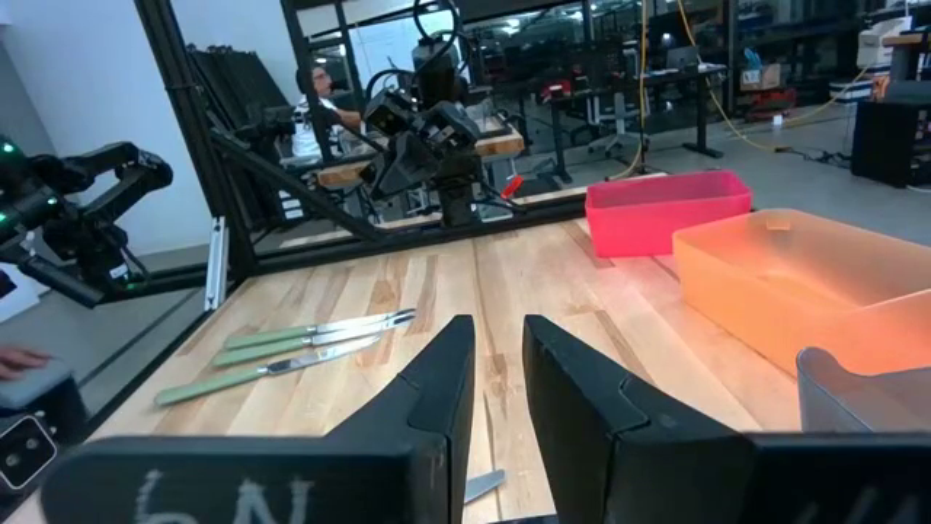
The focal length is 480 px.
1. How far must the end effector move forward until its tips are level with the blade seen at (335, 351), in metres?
0.333 m
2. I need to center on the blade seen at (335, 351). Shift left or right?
left
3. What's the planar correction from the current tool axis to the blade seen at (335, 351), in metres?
left by 0.143 m; down by 0.205 m
